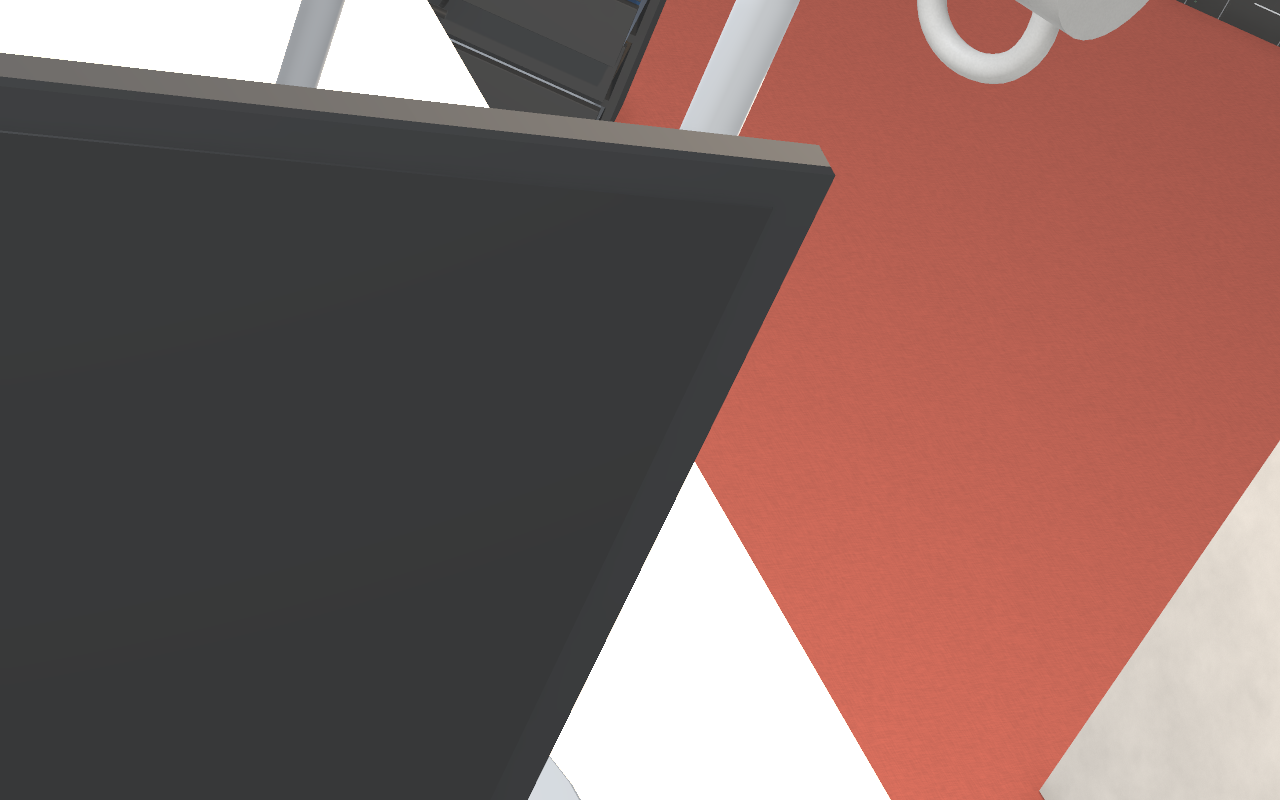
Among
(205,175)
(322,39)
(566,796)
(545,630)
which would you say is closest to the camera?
(205,175)

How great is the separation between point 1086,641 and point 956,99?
1.021 m

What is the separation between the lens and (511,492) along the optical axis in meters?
0.455

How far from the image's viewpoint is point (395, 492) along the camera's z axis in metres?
0.446

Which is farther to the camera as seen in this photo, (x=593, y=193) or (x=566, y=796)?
(x=566, y=796)

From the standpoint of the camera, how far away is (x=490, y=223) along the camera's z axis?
408 mm

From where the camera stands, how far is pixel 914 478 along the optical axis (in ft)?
8.855

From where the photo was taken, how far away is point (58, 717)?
46.2 centimetres

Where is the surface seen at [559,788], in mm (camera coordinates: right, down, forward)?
(-29, 142, 908)

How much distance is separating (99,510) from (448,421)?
0.062m

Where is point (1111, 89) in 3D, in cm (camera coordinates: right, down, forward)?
(67.5, -44.4, 355.1)

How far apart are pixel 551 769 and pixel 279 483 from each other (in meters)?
0.494

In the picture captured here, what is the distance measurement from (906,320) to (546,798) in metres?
2.066

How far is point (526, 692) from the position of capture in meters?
0.499

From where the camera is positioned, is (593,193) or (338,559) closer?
(593,193)

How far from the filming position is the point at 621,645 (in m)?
0.996

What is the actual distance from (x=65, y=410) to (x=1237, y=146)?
10.847ft

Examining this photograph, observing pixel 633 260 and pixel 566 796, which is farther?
pixel 566 796

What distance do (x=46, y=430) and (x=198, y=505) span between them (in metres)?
0.034

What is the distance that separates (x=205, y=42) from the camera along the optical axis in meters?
1.211

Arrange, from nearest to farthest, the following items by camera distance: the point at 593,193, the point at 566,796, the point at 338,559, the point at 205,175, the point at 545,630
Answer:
the point at 205,175 < the point at 593,193 < the point at 338,559 < the point at 545,630 < the point at 566,796

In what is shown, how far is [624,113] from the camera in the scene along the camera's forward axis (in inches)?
120.06

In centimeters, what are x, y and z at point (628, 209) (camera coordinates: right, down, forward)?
(-0.2, -3.2, 41.4)
